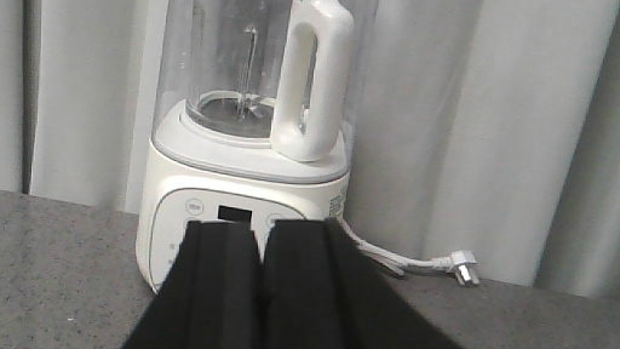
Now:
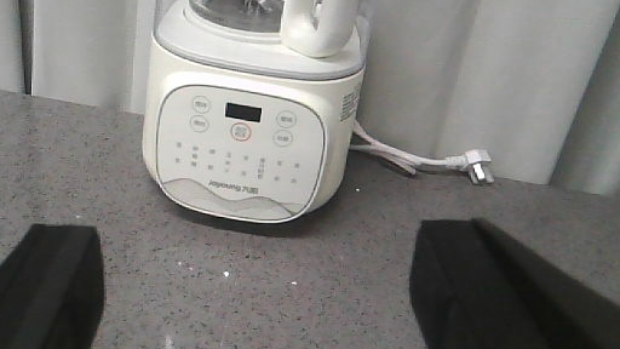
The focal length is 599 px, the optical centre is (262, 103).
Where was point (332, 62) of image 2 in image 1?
[319, 166]
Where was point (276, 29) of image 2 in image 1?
[266, 135]
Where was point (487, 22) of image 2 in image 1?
[465, 128]
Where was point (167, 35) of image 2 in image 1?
[164, 140]
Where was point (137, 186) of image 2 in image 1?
[129, 287]
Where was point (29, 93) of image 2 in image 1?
[27, 192]
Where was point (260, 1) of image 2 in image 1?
[252, 108]
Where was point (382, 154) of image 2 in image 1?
[370, 255]
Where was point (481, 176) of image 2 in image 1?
[467, 277]
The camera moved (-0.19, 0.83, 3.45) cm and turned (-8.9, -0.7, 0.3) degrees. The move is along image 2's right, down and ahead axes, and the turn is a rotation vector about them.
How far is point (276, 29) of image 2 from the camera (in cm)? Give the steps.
Same point in image 1: (266, 135)
Lens distortion: small
With the camera's turn undone = (266, 135) rotated by (8.9, 0.7, -0.3) degrees = (273, 42)
Parallax in y = 42 - 29 = 13 px
Pixels from centre = 42 - 103 = -61 px
Depth = (focal length × move down - pixels from centre × move ahead) / parallax = (599 × 0.83 - (-61) × 3.45) / 13 = (497.17 - (-210.45)) / 13 = 707.62 / 13 = 54.4 cm
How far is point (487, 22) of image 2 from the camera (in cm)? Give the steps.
Same point in image 1: (465, 128)
Lens distortion: small
With the camera's turn undone = (465, 128) rotated by (8.9, 0.7, -0.3) degrees = (474, 33)
Parallax in x = 474 - 487 = -13 px
Pixels from centre = 474 - 262 = 212 px
Depth = (focal length × move right - pixels from centre × move ahead) / parallax = (599 × (-0.19) - 212 × 3.45) / (-13) = (-113.81 - 731.4) / (-13) = -845.21 / (-13) = 65.0 cm
